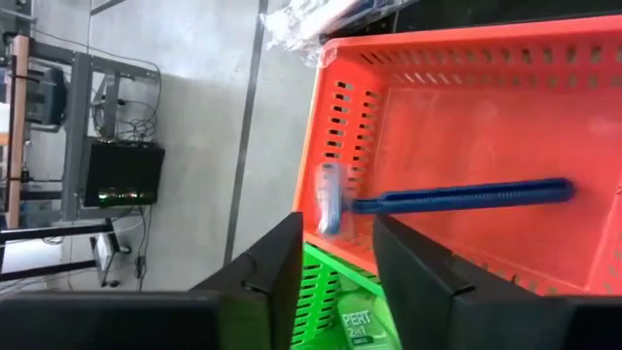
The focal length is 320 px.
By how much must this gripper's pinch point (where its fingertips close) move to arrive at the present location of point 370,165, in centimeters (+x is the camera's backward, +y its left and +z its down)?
(-9.8, -2.8, -2.7)

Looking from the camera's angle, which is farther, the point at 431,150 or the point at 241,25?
the point at 241,25

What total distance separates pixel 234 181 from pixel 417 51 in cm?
171.7

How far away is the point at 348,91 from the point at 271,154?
4.659 feet

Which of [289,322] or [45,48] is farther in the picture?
[45,48]

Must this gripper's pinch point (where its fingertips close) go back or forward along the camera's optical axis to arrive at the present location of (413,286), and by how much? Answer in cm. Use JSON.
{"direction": "back", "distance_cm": 3.4}

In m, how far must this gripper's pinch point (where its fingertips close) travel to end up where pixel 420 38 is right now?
0.095

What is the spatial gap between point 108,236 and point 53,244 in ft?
1.920

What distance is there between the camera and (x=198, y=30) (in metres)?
2.125

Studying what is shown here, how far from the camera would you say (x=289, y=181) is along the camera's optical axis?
1492 millimetres

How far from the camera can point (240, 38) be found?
179.9 centimetres

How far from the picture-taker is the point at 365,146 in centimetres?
20.3

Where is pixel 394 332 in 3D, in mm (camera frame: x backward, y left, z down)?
(-169, -44, 83)

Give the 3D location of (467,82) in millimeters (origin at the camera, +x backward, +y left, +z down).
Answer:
(-168, -83, -52)

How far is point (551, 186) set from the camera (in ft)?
0.470

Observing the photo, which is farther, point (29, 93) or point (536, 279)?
point (29, 93)

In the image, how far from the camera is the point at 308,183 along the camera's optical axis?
184 millimetres

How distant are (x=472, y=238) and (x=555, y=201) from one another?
42mm

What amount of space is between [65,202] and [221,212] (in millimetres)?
1148

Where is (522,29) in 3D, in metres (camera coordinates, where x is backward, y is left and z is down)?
(-0.114, -0.077, -0.054)

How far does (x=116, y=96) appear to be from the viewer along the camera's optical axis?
2584 mm

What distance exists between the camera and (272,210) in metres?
1.567

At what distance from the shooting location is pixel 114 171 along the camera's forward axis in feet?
7.113

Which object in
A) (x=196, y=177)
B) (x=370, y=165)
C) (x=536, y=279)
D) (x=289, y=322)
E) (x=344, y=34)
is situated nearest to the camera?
(x=289, y=322)

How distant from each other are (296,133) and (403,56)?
131.9 centimetres

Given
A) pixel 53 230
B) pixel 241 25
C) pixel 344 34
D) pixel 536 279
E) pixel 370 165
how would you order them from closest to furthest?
pixel 536 279 → pixel 344 34 → pixel 370 165 → pixel 241 25 → pixel 53 230

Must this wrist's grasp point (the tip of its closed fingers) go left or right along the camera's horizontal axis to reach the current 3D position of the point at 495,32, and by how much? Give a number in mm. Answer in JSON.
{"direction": "right", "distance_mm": 60}
